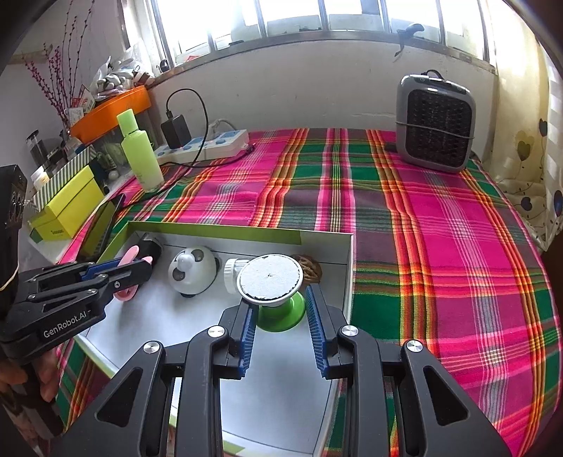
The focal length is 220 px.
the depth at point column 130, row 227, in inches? 8.3
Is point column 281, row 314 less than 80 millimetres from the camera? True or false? False
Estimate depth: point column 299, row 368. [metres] 0.118
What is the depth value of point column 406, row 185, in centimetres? 22.8
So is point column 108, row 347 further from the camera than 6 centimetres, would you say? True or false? True
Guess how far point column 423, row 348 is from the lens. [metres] 0.060
